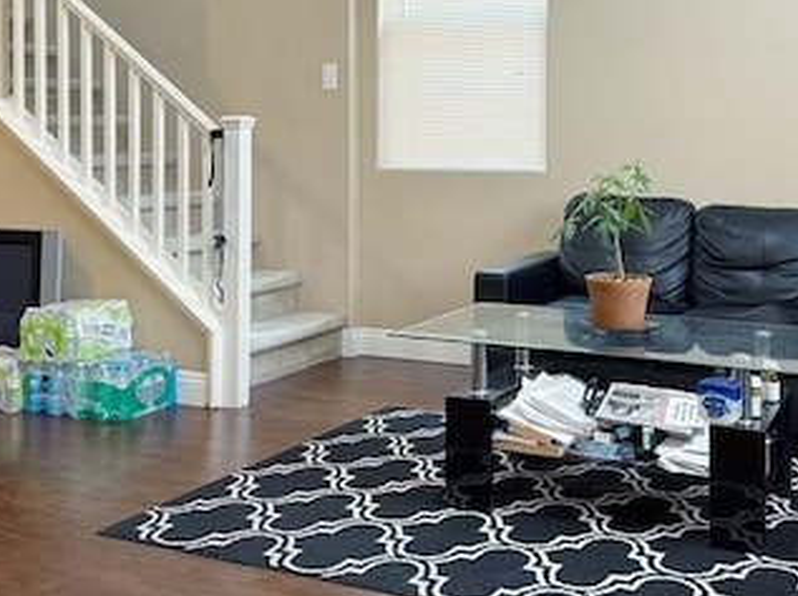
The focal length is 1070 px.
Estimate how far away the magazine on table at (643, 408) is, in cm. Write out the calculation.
Edges: (596, 407), (707, 419)
Physical span: about 32.6 cm
Span in the image = sqrt((707 - 596)^2 + (419 - 407)^2) = 112 px
Distance from the camera = focal length * physical span / span in the image = 1070 * 32.6 / 112 = 311.4 cm
